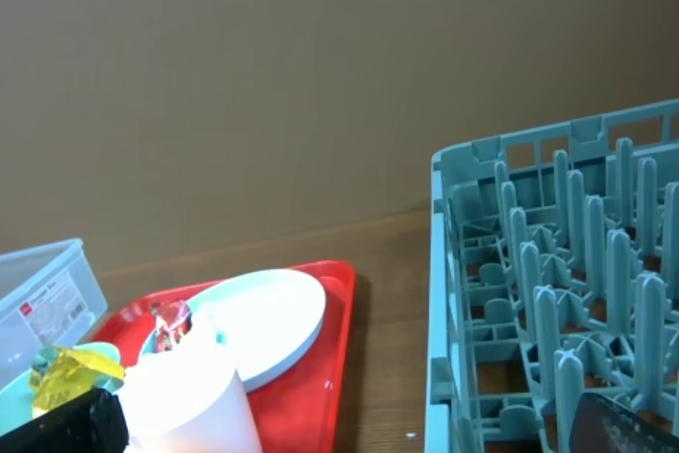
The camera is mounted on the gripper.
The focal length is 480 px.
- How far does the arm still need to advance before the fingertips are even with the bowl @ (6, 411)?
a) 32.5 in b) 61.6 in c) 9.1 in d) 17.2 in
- c
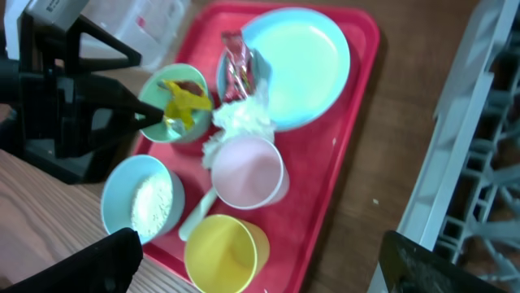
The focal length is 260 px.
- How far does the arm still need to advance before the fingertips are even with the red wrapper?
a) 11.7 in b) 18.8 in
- a
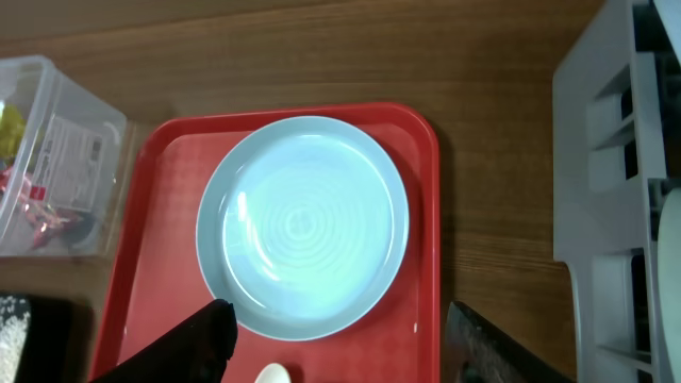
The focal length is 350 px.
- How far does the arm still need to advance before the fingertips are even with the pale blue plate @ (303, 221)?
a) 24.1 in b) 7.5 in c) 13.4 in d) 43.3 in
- b
